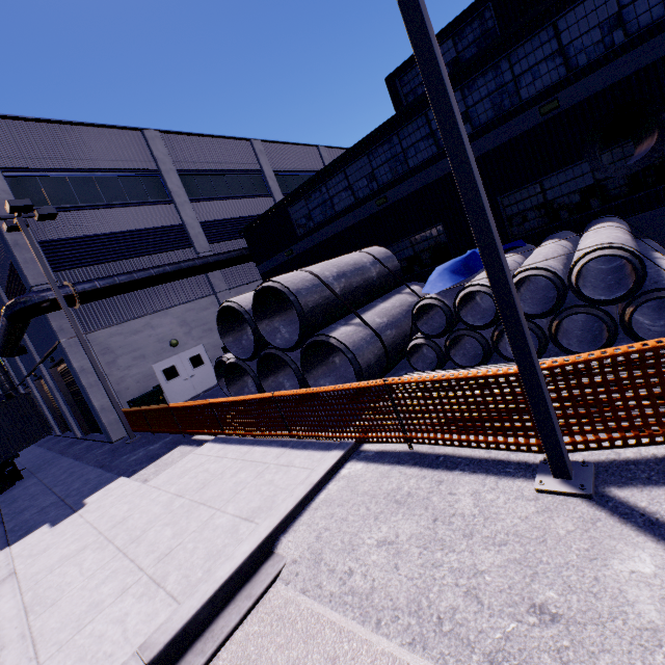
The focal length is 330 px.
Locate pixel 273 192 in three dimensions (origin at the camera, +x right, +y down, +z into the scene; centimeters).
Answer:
(-448, -1067, 2538)

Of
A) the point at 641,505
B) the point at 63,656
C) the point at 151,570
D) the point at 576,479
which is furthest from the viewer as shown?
the point at 151,570

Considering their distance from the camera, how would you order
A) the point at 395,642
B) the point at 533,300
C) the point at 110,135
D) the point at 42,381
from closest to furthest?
1. the point at 395,642
2. the point at 533,300
3. the point at 110,135
4. the point at 42,381

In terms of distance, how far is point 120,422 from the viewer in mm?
15484

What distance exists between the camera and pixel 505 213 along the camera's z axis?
11.3m

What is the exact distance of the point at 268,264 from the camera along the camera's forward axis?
19000 millimetres

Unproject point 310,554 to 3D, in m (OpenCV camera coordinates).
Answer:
(-0.28, 2.79, 4.18)

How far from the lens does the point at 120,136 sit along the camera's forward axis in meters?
18.2

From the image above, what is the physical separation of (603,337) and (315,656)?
680 centimetres

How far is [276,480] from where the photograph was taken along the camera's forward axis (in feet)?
19.4

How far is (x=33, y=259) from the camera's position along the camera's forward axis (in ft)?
47.1

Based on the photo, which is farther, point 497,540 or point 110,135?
point 110,135

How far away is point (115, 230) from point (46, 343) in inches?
274

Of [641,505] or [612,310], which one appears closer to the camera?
[641,505]

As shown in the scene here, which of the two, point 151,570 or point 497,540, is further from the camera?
point 151,570

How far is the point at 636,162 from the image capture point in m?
5.37

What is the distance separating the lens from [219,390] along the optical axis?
698 inches

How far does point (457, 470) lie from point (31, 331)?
918 inches

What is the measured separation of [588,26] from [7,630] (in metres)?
17.2

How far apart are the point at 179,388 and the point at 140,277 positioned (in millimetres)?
6034

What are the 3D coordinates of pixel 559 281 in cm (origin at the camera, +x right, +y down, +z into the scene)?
(421, -95, 617)

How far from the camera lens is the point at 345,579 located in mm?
3664

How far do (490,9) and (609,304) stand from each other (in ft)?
41.8
